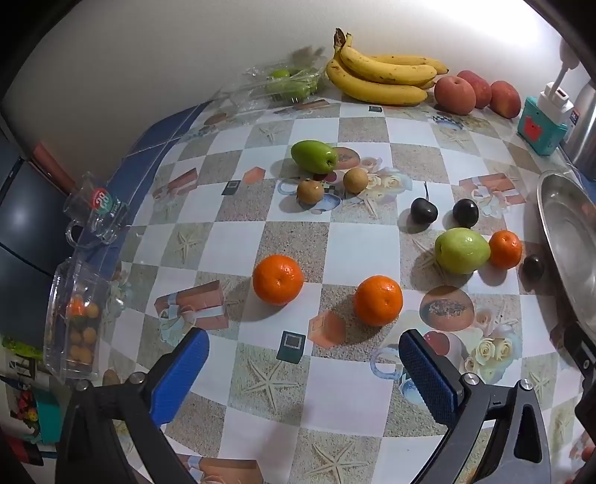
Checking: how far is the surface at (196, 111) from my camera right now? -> 16.8 inches
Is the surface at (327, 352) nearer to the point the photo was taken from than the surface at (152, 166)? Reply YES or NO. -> YES
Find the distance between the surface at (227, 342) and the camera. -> 7.4 inches
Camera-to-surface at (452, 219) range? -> 7.5 inches
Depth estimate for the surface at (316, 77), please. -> 11.2 inches
